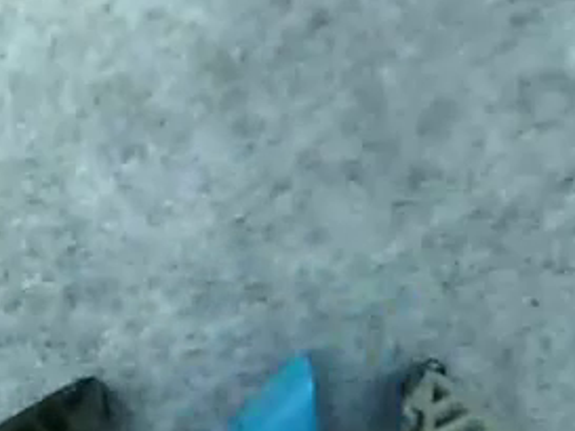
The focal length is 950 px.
Prompt: Report the depth value at pixel column 552, row 272. Give it in mm. Just the number.
Response: 116

Prompt: Tell me if pixel column 464, row 377 is beyond 60 mm from the camera. (yes/no)
Response: Yes

Prompt: Distance of pixel column 464, row 377 relative to pixel column 95, row 45, in mm? Just the number.
Response: 61

Prompt: Estimate depth: pixel column 542, row 381. Give it in mm. Just the number.
Response: 123

Prompt: How far does the camera sit from pixel column 119, row 295, in mm? Just the number.
Response: 111

Prompt: How far away does pixel column 95, row 45 sit from the point where this was shot, in mm? Just the number.
Response: 97

Prompt: In this image, is pixel column 521, row 373 over 200 mm away from the camera? (yes/no)
Response: No

Prompt: What is the true 3D distance from pixel column 542, row 381 to pixel column 521, row 373, in mm? Just the number.
Response: 3

